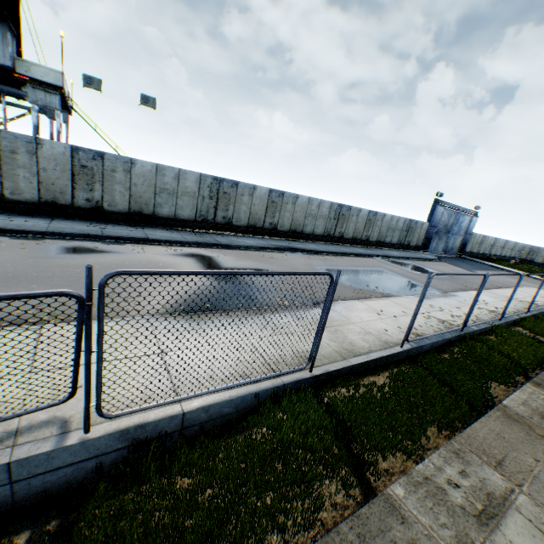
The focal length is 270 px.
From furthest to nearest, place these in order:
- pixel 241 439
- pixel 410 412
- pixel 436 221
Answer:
1. pixel 436 221
2. pixel 410 412
3. pixel 241 439

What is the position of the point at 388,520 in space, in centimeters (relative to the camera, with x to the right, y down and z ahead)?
(136, 289, 317)

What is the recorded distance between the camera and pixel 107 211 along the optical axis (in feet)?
46.5

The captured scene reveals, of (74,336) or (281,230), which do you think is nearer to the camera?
(74,336)

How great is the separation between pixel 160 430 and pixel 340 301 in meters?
7.46

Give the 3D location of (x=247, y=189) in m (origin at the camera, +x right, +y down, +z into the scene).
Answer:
(-1.60, -5.41, 17.94)

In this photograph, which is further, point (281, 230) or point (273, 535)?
point (281, 230)

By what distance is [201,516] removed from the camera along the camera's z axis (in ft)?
9.84

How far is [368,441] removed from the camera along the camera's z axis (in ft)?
14.0

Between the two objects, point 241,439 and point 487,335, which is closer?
point 241,439

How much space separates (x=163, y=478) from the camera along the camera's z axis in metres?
3.47

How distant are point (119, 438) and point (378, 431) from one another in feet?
12.8

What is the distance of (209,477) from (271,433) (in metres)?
1.11

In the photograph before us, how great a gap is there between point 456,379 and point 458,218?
35239 mm

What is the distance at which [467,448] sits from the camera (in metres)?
4.47

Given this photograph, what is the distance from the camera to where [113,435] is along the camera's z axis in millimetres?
3516

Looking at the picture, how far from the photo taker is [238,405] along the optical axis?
15.0 ft

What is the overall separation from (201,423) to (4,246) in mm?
9554

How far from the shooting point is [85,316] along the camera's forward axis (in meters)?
2.90

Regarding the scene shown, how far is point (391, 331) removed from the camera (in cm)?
831

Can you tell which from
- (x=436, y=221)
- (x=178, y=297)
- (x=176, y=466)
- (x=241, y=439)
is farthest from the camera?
(x=436, y=221)

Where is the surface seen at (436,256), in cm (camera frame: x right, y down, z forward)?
(1995, -191, 3300)

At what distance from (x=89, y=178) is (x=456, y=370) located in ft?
54.7
